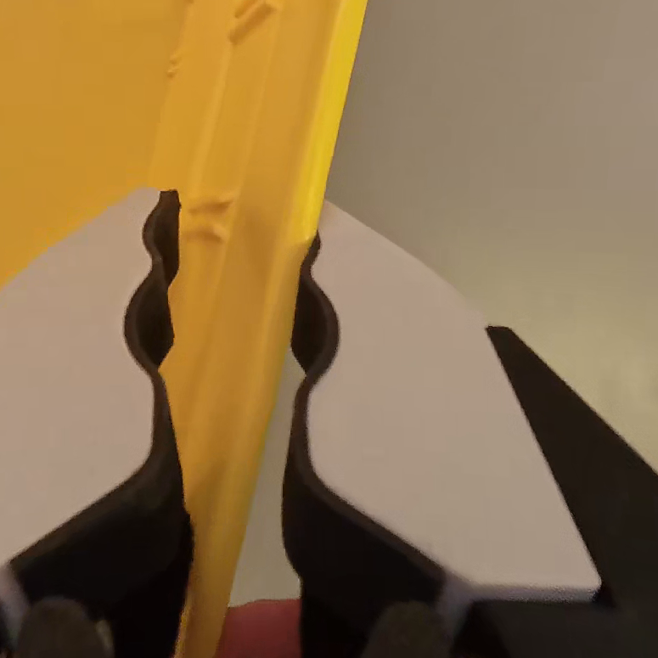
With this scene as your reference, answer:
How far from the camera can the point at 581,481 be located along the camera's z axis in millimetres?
80

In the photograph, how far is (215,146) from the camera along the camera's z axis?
5.81 inches

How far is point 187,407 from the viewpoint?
137 millimetres

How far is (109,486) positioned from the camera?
7.0cm

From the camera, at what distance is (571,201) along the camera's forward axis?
25.8 centimetres

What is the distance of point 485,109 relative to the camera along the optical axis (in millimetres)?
239

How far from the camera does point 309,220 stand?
4.44 inches
